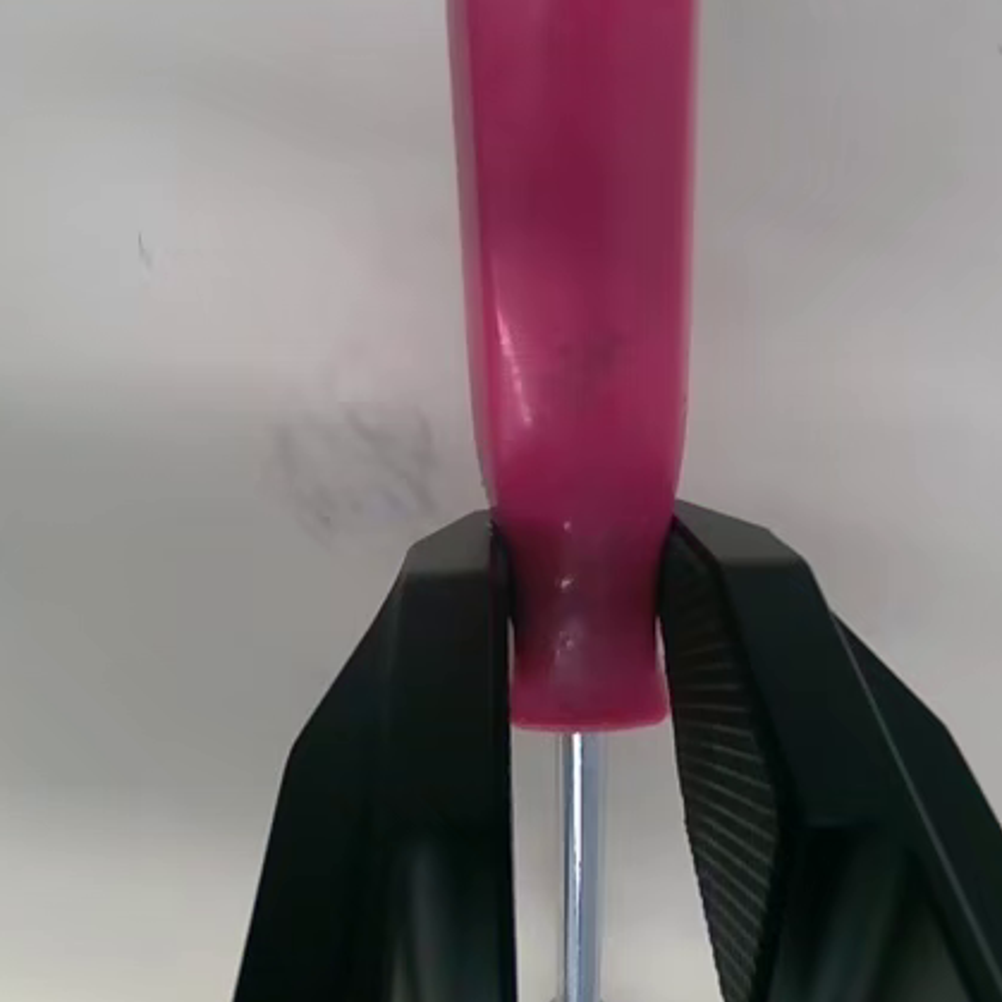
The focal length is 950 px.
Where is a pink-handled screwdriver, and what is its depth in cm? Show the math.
Location: (565, 297)
Endpoints: (477, 440), (682, 440)
Size in the image = 682 - 477 = 205 px
Physical size ≈ 1.9 cm
Depth = focal length × physical size / size in the image = 950 × 1.9 / 205 = 8.8 cm
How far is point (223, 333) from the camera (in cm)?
13.0
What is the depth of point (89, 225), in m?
0.127
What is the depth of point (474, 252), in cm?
8.4
